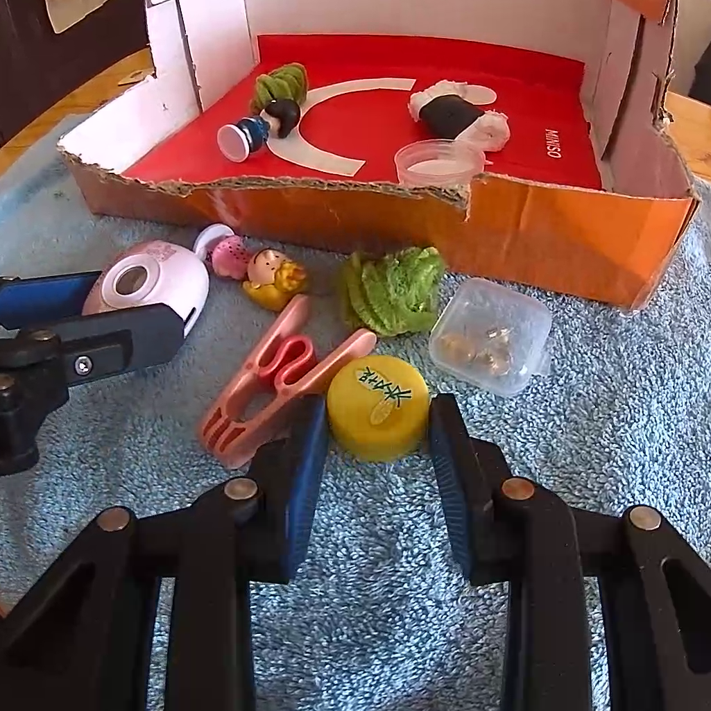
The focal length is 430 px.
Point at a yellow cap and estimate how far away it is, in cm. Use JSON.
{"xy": [377, 399], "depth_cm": 11.7}
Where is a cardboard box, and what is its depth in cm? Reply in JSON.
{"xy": [542, 13], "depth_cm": 22.8}
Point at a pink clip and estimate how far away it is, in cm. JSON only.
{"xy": [280, 364], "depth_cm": 13.0}
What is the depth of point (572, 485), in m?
0.107
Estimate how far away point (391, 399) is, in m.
0.116
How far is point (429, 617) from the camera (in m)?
0.087
